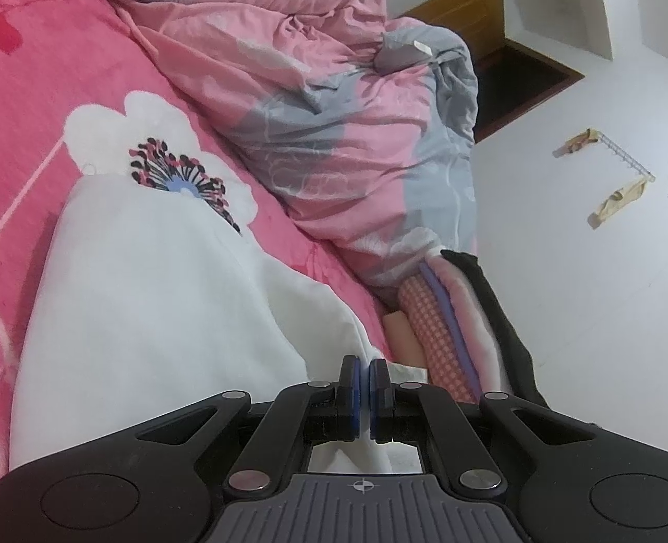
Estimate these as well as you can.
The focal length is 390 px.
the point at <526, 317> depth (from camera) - 1.37 metres.
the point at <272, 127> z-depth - 0.43 metres.
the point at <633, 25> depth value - 1.50 metres.
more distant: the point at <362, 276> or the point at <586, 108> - The point at <586, 108>.
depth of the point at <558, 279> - 1.37 metres.
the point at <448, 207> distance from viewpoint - 0.67 metres.
